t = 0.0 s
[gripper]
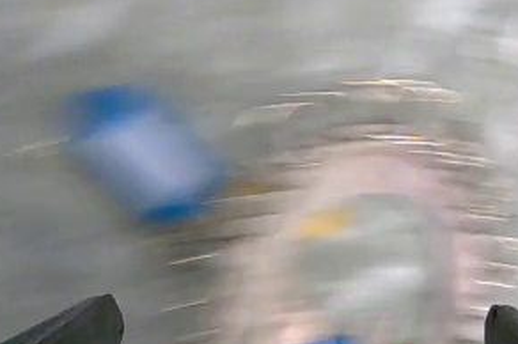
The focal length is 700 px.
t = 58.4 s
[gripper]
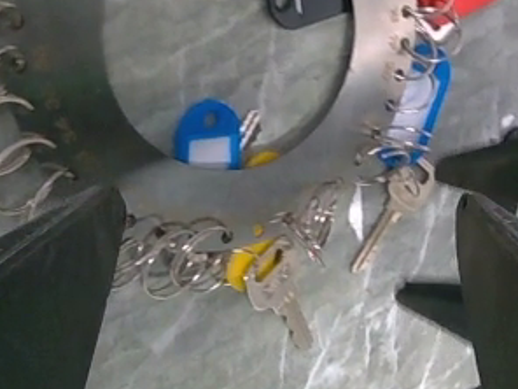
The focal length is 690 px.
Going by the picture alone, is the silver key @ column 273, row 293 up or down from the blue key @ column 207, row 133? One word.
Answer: down
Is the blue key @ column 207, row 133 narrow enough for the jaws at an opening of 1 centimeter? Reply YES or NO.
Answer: NO
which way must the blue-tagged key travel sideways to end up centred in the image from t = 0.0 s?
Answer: right
